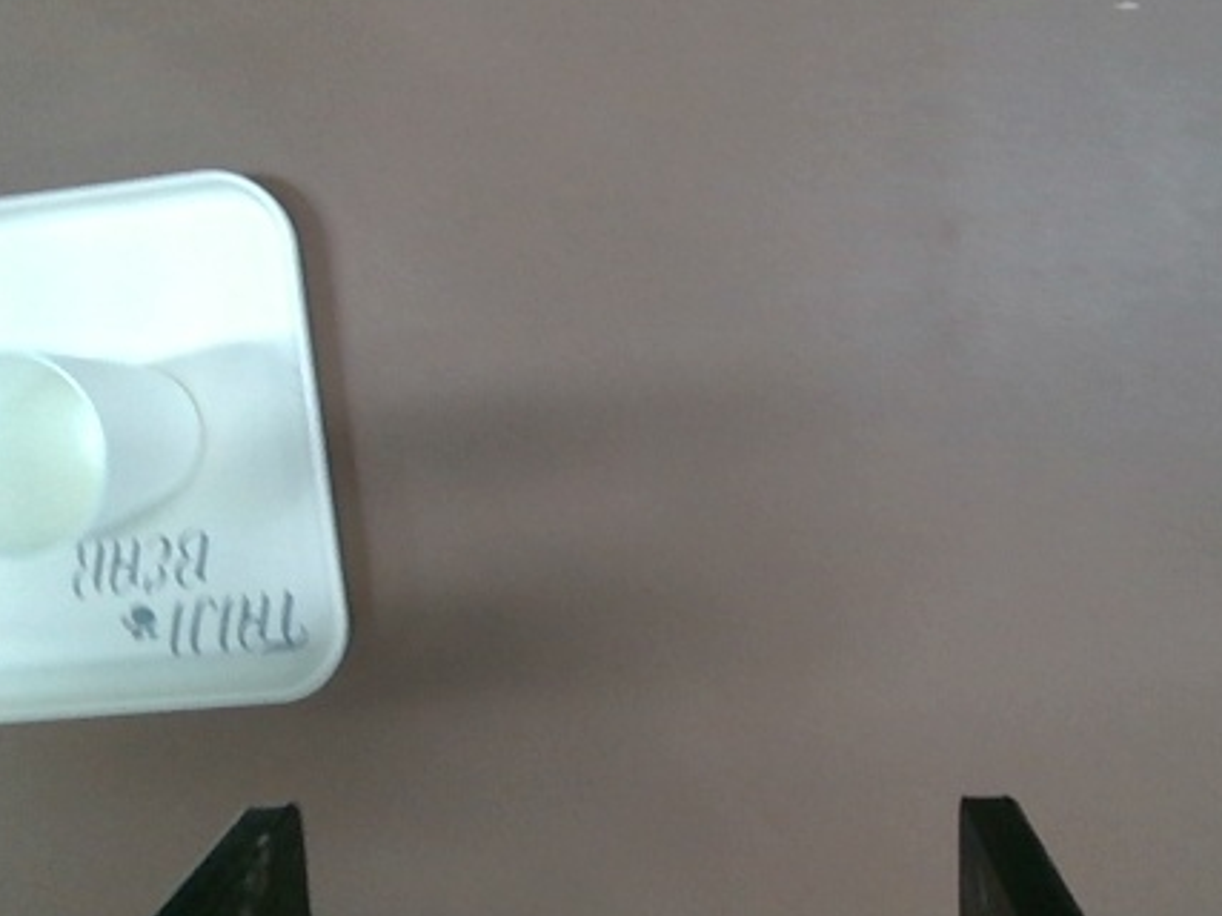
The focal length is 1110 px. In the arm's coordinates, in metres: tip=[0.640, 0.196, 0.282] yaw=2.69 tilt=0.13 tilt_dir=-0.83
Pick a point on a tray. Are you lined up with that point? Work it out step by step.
Tray: pixel (204, 599)
Going straight down, the gripper lands at: (754, 516)
Offset right in the image ≈ -0.234 m
Offset up in the image ≈ -0.036 m
Image right, in the arm's axes = (cos(yaw), sin(yaw)) = (cos(2.69), sin(2.69)) = (-0.900, 0.436)
Image up, in the arm's axes = (-sin(yaw), cos(yaw)) = (-0.436, -0.900)
Move = offset right × image right + offset up × image up = -0.234 × (-0.900, 0.436) + (-0.036) × (-0.436, -0.900) = (0.226, -0.070) m
New position = tip + move = (0.640, 0.196) + (0.226, -0.070) = (0.866, 0.126) m
Length of the move = √(0.226² + (-0.070)²) = 0.237 m
Lined up (within 0.02 m)? 0.237 ≥ 0.02, so no
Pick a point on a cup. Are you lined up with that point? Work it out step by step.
Cup: pixel (41, 453)
Going straight down, the gripper lands at: (754, 516)
Offset right in the image ≈ -0.266 m
Offset up in the image ≈ 0.032 m
Image right, in the arm's axes = (cos(yaw), sin(yaw)) = (cos(2.69), sin(2.69)) = (-0.900, 0.436)
Image up, in the arm's axes = (-sin(yaw), cos(yaw)) = (-0.436, -0.900)
Move = offset right × image right + offset up × image up = -0.266 × (-0.900, 0.436) + 0.032 × (-0.436, -0.900) = (0.225, -0.145) m
New position = tip + move = (0.640, 0.196) + (0.225, -0.145) = (0.865, 0.051) m
Length of the move = √(0.225² + (-0.145)²) = 0.268 m
Lined up (within 0.02 m)? 0.268 ≥ 0.02, so no
